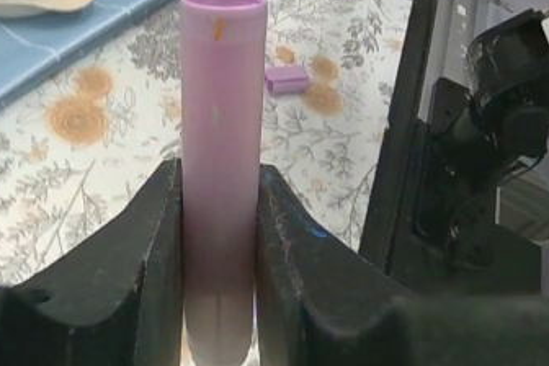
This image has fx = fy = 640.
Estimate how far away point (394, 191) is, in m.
0.534
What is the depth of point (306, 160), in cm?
52.8
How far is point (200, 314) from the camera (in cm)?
12.2
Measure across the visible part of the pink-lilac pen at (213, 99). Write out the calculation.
Physical size ≈ 1.4 cm
Edge pixels: (182, 99), (262, 99)
Size in pixels = 262 - 182 = 80 px
